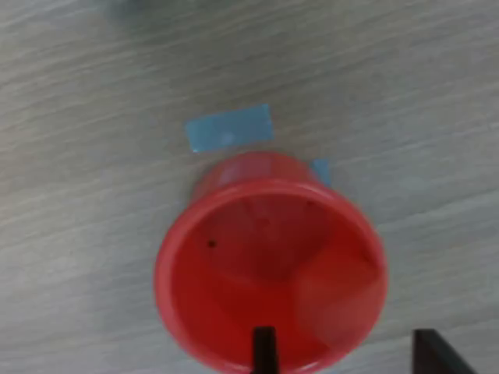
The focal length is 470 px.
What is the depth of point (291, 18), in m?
0.229
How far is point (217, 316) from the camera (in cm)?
22.6
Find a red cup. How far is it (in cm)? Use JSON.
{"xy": [233, 234], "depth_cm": 25.6}
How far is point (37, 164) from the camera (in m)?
0.248
